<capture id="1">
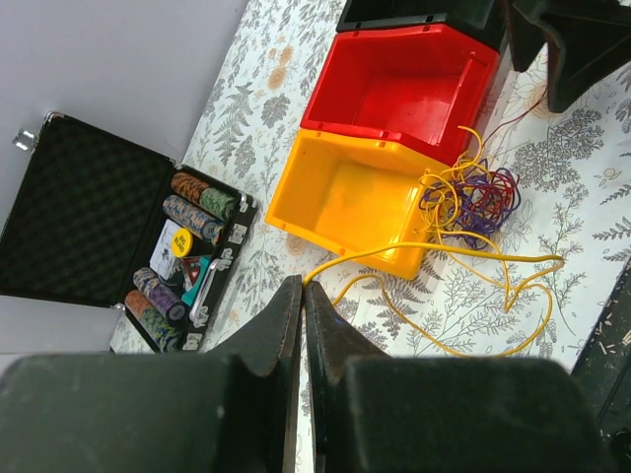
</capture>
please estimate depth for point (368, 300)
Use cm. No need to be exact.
44 cm
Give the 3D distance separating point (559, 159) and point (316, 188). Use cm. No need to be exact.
26 cm
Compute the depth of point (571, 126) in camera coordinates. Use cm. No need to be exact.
35 cm
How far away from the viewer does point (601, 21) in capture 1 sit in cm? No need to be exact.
22 cm
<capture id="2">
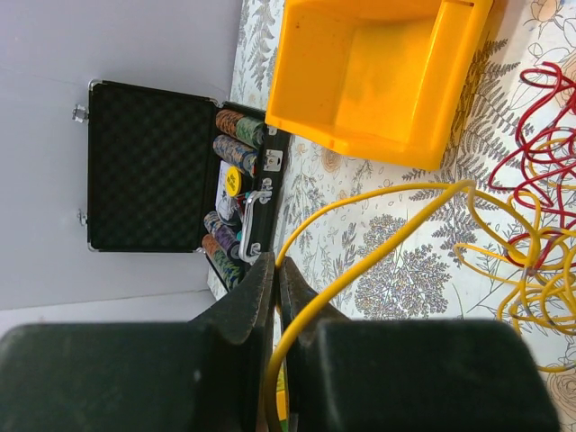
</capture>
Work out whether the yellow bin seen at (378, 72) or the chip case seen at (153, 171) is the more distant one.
the chip case
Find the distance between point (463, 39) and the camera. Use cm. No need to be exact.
22 cm
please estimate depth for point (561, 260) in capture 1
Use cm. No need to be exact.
33 cm
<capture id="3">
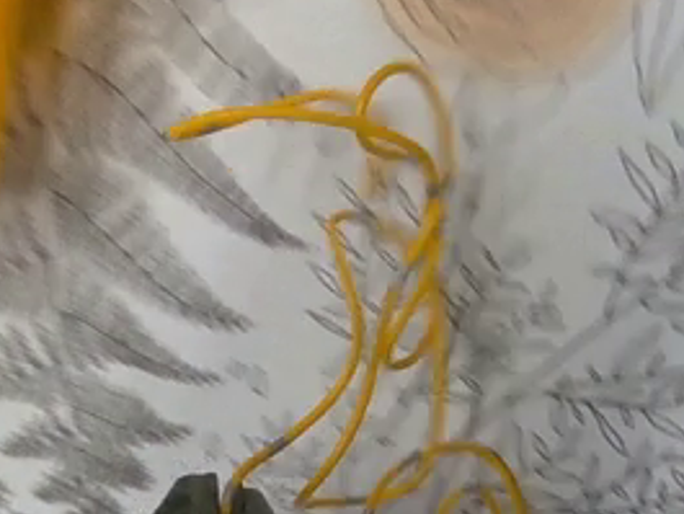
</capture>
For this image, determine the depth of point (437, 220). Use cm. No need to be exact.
16 cm
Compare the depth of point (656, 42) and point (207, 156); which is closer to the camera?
point (656, 42)
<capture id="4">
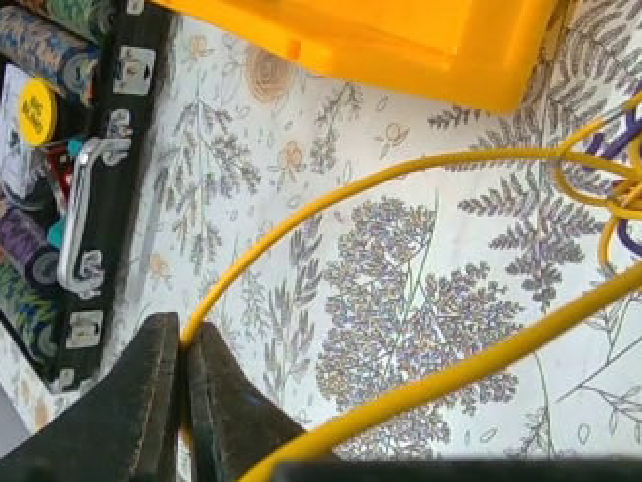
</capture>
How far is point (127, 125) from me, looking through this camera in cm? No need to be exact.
46 cm
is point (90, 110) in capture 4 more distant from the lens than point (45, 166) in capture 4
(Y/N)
N
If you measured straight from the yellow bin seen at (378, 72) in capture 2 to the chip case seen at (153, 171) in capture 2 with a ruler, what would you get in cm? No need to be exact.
45 cm
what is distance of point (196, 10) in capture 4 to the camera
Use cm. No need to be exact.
31 cm
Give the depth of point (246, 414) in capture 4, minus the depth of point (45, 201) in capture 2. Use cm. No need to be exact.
-51 cm
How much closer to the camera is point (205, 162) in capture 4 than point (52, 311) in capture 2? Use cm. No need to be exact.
22 cm
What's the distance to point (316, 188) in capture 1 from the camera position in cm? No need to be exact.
50 cm
